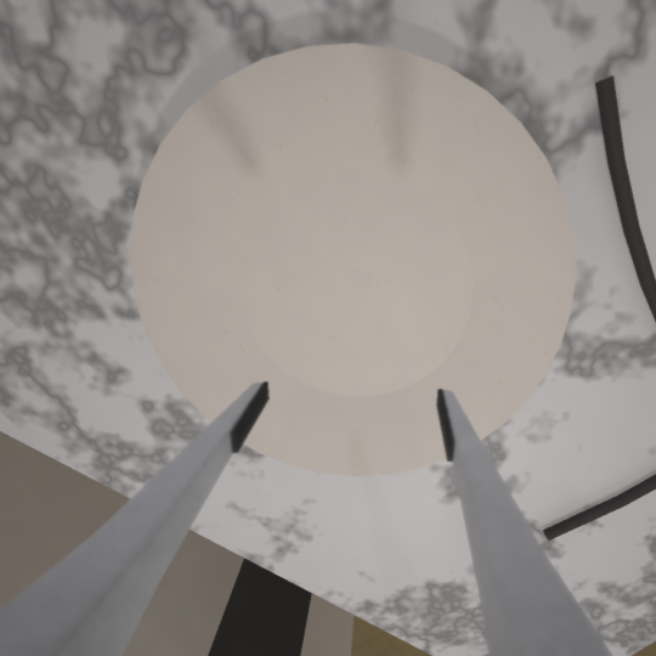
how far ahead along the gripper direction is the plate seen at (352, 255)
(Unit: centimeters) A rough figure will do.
8
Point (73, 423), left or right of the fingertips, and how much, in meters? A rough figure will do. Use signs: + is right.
-0.17
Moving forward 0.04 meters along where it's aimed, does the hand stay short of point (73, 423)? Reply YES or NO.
YES
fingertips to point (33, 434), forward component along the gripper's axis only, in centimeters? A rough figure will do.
9
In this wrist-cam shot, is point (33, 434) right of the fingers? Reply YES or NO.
NO
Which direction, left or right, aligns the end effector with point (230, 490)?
left
